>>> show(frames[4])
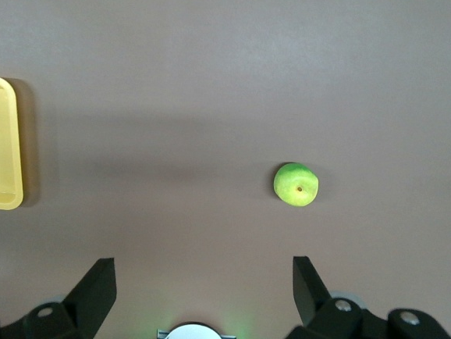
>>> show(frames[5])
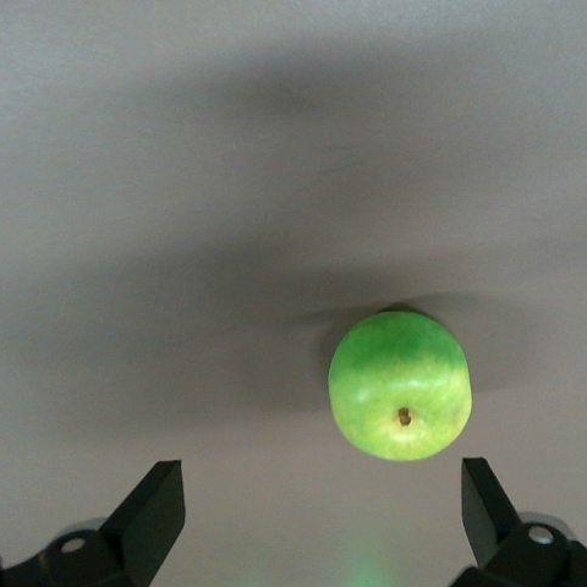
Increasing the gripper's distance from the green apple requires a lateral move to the left.
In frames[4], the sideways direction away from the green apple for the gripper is left.
